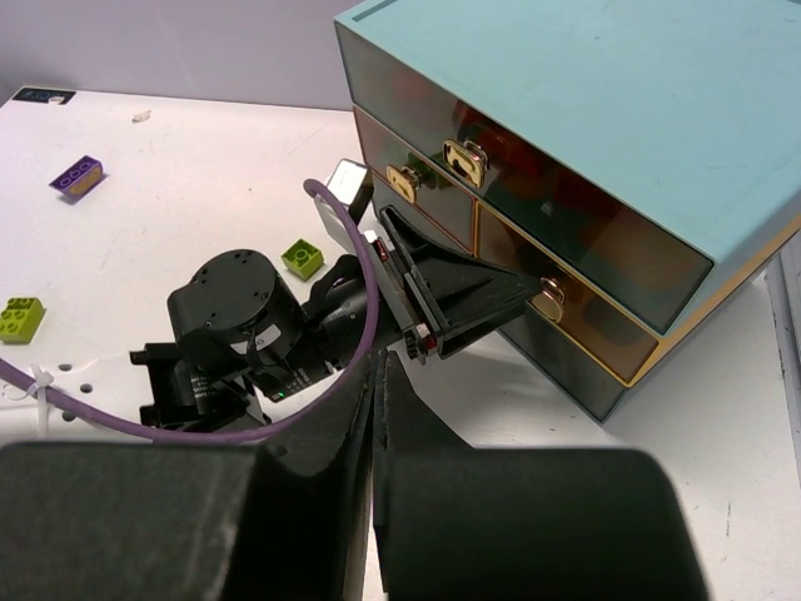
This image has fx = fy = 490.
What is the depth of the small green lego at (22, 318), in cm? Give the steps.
True size: about 5.1 cm
Endpoints: (22, 298), (22, 343)
Size in pixels = 343 - 298 = 45 px
Depth = focal length * true size / size in pixels = 490 * 5.1 / 45 = 55.5 cm
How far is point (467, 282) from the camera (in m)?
0.325
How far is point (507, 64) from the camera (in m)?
0.327
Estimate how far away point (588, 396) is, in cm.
40.7
